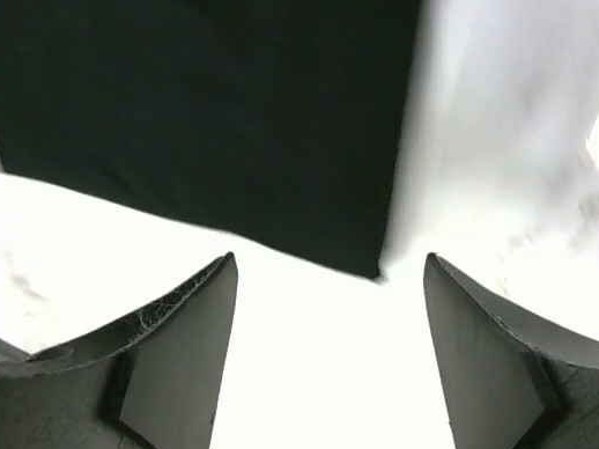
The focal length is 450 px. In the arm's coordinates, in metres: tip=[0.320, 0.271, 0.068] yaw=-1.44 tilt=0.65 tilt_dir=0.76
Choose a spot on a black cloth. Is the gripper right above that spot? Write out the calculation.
Black cloth: pixel (202, 75)
Spot straight below the gripper: (381, 213)
Error right in the picture ≈ -0.083 m
Error up in the picture ≈ 0.055 m
Picture right, in the arm's axes = (cos(yaw), sin(yaw)) = (cos(-1.44), sin(-1.44)) = (0.130, -0.991)
Picture up, in the arm's axes = (-sin(yaw), cos(yaw)) = (0.991, 0.130)
Move = error right · picture right + error up · picture up = -0.083 · (0.130, -0.991) + 0.055 · (0.991, 0.130) = (0.044, 0.089) m
New position = tip + move = (0.320, 0.271) + (0.044, 0.089) = (0.364, 0.360) m
Length of the move = √(0.044² + 0.089²) = 0.099 m
Lined up (within 0.02 m)? 0.099 ≥ 0.02, so no
